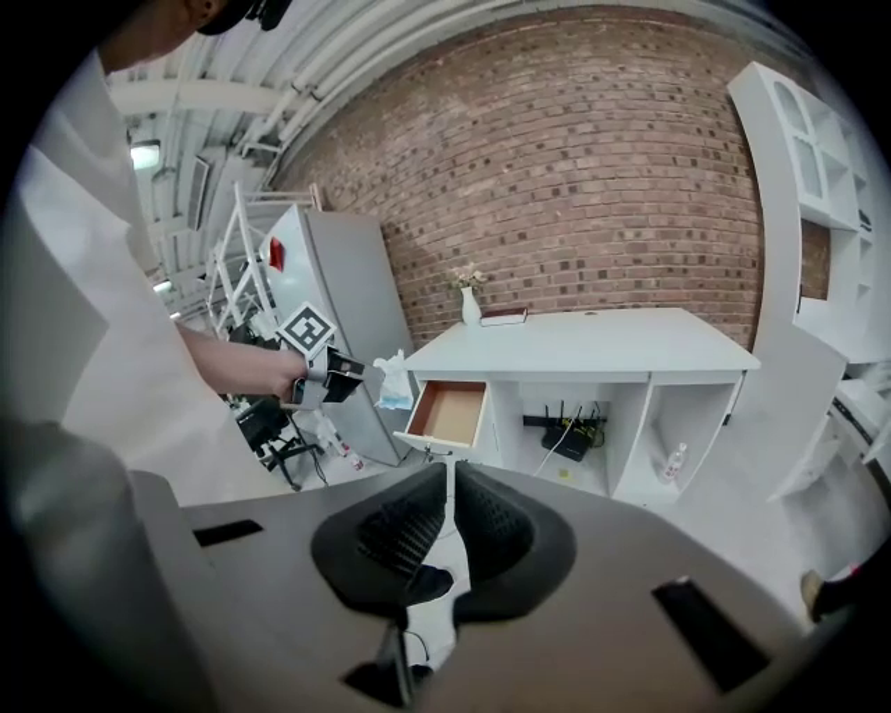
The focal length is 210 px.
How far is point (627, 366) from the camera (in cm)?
48.1
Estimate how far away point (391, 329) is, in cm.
132.2
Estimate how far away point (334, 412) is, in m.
1.345
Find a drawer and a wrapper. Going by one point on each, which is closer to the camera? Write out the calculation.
Drawer: pixel (450, 411), depth ≈ 92.0 cm
Wrapper: pixel (393, 379), depth ≈ 40.3 cm
Compare the depths: 40.3 < 92.0
Closer to the camera: wrapper
